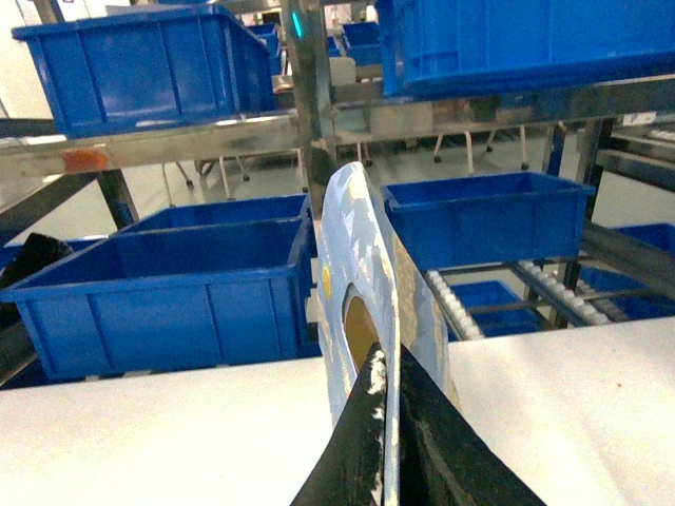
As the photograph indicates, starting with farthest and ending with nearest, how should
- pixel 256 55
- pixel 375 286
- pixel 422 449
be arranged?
pixel 256 55, pixel 375 286, pixel 422 449

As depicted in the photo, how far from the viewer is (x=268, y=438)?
1.710 feet

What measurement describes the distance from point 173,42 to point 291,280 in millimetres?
444

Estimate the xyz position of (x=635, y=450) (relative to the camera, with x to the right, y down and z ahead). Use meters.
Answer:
(0.315, 0.211, 0.462)

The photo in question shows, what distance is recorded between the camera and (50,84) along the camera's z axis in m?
0.724

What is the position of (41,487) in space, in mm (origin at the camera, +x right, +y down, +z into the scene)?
(-361, 269, 492)

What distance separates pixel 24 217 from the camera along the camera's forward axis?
36.22 inches

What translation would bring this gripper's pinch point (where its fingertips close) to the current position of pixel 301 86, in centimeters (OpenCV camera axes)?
(-5.9, -20.7, 35.1)

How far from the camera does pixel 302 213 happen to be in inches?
40.72

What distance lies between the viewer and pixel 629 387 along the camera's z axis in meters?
0.533

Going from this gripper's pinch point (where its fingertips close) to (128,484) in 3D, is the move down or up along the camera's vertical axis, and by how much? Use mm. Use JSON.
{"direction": "down", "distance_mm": 240}

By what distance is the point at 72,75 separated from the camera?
0.717 m

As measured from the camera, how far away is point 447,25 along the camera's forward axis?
0.434 metres

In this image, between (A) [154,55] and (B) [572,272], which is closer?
(A) [154,55]

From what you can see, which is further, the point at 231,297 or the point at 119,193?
the point at 119,193

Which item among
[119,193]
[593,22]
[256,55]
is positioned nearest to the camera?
[593,22]

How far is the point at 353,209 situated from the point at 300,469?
449mm

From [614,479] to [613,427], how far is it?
0.068m

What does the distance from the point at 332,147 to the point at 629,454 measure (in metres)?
0.472

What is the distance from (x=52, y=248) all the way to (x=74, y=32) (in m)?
0.649

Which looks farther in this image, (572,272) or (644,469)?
(572,272)

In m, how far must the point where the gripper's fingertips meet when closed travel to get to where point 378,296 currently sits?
0.014

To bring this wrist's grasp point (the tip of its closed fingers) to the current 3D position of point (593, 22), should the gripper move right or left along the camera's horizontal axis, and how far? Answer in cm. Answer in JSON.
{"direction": "right", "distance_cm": 24.5}

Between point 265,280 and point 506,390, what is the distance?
1.240 feet

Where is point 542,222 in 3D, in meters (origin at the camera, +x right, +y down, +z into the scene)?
(0.463, -0.088, 1.010)

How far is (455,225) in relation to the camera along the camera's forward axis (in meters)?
1.006

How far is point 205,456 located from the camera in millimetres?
507
